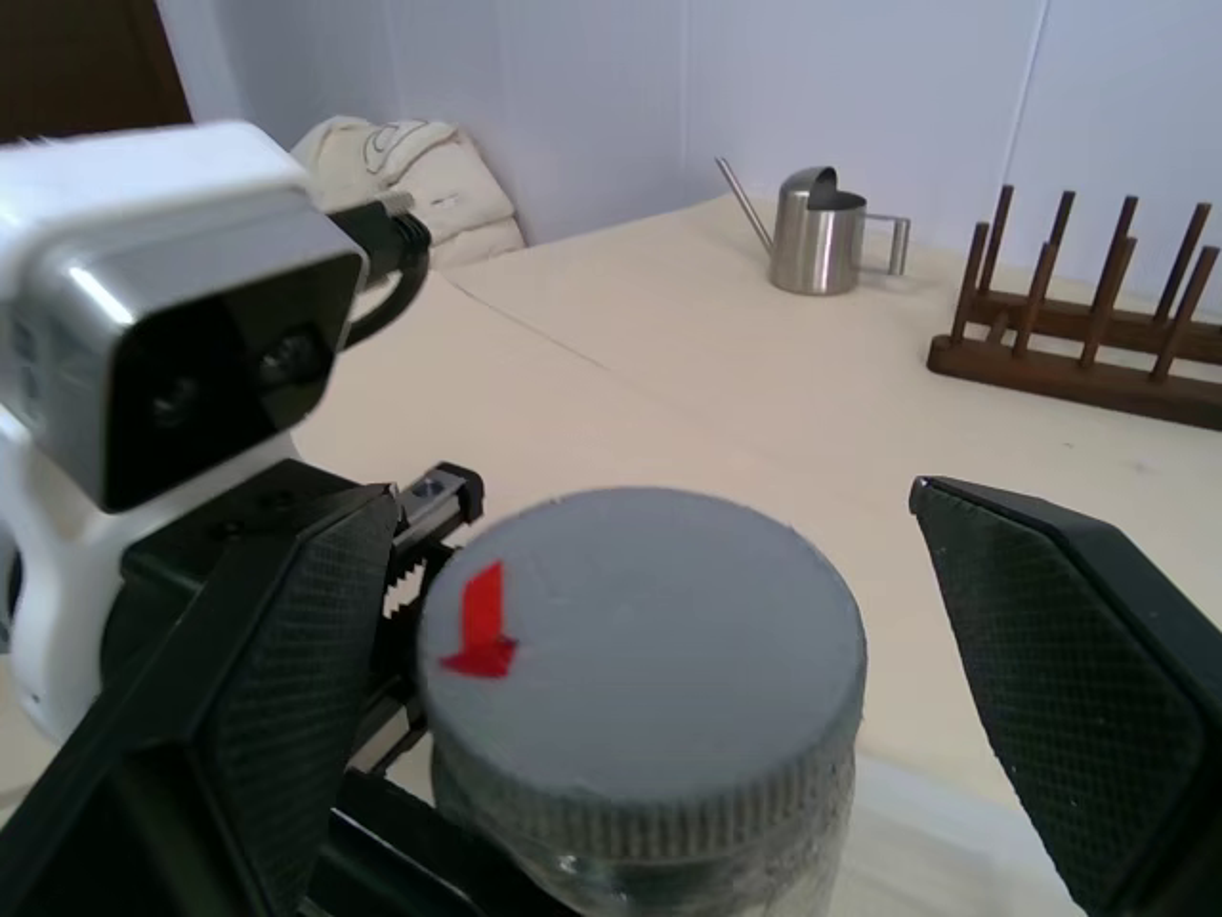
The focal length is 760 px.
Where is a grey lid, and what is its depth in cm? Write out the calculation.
Position in the image: (680, 688)
Endpoints: (421, 672), (863, 672)
Span in the image = 863 - 421 = 442 px
Physical span ≈ 4.0 cm
Depth = focal length · physical span / span in the image = 760 · 4.0 / 442 = 6.9 cm
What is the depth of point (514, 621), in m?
0.073
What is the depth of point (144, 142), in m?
0.096
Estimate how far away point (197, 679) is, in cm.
5.9
